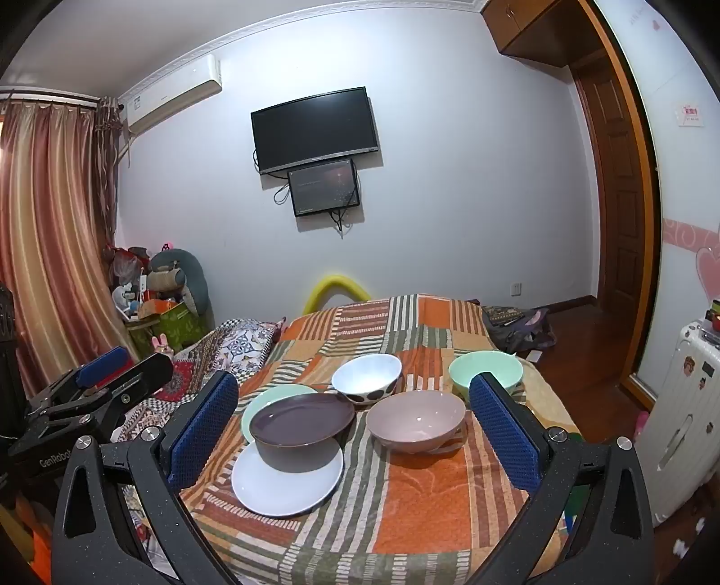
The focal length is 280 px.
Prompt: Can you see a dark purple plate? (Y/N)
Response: Y

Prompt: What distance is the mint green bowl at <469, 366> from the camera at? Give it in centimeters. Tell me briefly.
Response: Measured from the camera, the mint green bowl at <469, 366> is 51.6 cm away.

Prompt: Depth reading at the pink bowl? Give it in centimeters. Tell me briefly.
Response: The pink bowl is at a depth of 43.9 cm.

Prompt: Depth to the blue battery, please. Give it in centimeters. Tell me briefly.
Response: The camera can't see the blue battery from here.

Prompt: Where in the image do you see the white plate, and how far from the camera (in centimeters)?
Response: <288, 483>, 36.5 cm

